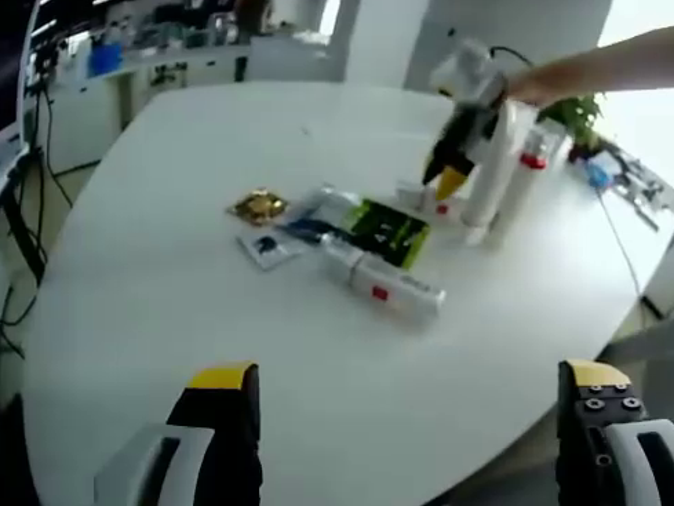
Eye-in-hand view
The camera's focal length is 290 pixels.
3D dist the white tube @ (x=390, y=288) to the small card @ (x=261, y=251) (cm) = 13.7
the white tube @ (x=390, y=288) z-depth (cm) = 25.1
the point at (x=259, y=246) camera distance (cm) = 30.0
